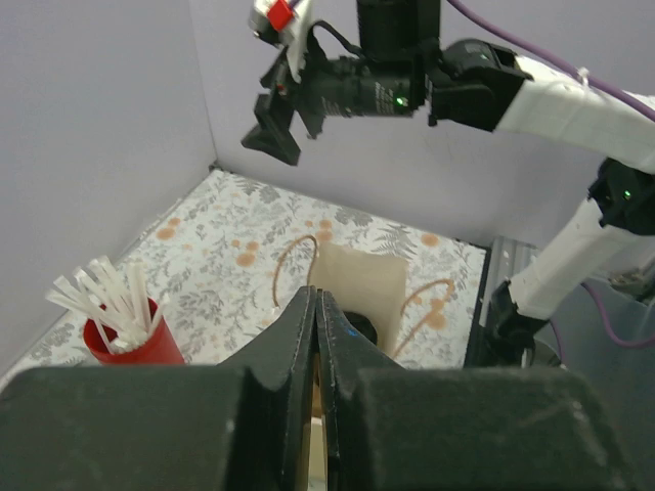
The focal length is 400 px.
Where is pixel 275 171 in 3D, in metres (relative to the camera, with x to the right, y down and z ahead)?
(-0.113, -0.201, 1.040)

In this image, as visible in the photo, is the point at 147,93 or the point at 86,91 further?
the point at 147,93

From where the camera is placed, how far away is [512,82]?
1.158ft

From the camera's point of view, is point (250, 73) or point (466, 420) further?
point (250, 73)

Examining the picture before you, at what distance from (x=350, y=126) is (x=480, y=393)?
35.02 inches

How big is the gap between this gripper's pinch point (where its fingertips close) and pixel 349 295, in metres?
0.410

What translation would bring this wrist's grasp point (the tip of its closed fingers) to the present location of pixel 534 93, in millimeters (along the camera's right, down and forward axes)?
(197, -159, 211)

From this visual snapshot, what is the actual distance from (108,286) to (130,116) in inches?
15.23

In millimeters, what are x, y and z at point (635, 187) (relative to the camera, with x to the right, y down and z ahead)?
(339, -66, 426)

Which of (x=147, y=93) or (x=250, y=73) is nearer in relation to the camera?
(x=147, y=93)

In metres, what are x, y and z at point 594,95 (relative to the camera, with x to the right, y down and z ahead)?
(0.253, -0.141, 0.365)

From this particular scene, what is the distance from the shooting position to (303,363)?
0.080 meters

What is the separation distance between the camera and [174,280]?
811mm

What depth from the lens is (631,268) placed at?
2.614 ft

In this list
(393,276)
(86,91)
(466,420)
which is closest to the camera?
(466,420)

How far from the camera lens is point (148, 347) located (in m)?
0.552

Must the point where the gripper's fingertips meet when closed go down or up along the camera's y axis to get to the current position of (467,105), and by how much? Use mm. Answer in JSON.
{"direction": "up", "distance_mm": 150}

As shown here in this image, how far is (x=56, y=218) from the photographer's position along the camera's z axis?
70.4cm

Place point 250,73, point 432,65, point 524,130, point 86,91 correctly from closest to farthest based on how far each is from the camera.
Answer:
point 432,65
point 524,130
point 86,91
point 250,73

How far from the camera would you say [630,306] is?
786 millimetres

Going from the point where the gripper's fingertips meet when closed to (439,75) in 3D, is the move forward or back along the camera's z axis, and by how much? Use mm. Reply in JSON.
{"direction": "forward", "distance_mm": 212}

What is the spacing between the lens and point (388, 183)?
0.931 m

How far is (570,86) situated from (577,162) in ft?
1.501

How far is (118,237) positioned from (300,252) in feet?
1.281

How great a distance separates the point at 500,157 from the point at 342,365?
82.6cm

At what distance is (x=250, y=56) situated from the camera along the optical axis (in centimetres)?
85.9

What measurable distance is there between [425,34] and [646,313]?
2.489ft
